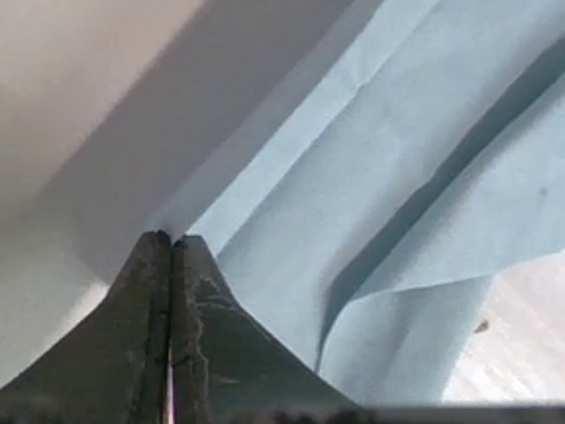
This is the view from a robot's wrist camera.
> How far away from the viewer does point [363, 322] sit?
About 19.0 centimetres
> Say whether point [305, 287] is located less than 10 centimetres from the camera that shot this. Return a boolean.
False
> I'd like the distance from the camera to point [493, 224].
About 20.2 centimetres
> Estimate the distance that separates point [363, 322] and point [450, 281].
About 2.4 centimetres
